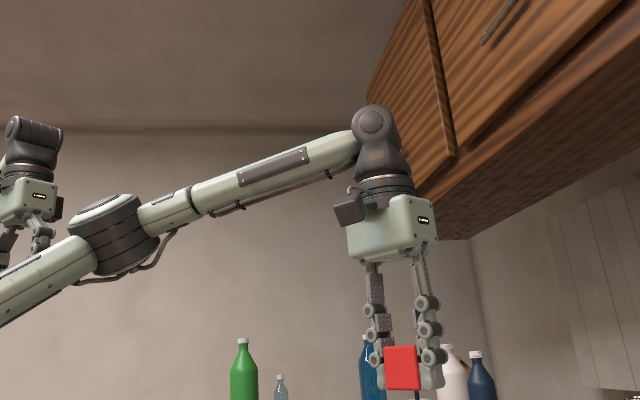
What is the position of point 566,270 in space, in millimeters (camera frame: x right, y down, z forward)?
(1157, 331, 2148)

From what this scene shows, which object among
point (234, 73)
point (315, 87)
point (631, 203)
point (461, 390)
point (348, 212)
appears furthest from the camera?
point (315, 87)

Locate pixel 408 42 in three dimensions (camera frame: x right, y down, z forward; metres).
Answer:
(0.317, -0.564, 1.638)

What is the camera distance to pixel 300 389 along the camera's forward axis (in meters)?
2.800

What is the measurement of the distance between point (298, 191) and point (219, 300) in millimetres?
905

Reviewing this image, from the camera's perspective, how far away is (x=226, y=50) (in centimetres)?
242.0

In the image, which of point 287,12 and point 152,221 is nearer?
point 152,221

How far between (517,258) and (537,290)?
9.45 inches

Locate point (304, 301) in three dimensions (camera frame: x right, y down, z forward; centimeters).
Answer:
(-10.1, 66.0, 297.4)

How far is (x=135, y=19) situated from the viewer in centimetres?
215.4

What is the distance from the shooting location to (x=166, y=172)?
10.203 ft

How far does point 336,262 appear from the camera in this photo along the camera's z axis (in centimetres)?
309.0

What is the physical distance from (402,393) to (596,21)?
2586mm

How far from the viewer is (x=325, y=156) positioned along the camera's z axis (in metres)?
0.506

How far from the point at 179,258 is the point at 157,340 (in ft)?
1.675

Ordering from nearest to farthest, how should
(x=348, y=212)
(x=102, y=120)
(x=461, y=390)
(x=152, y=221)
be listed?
(x=348, y=212), (x=152, y=221), (x=461, y=390), (x=102, y=120)

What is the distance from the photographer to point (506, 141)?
1108 mm

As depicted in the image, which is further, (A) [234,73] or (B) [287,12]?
(A) [234,73]

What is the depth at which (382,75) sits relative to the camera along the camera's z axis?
6.374 ft

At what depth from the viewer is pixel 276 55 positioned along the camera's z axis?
249.2cm

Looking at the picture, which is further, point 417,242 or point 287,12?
point 287,12

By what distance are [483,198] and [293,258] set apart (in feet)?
5.696

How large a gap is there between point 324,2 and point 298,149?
184.1cm
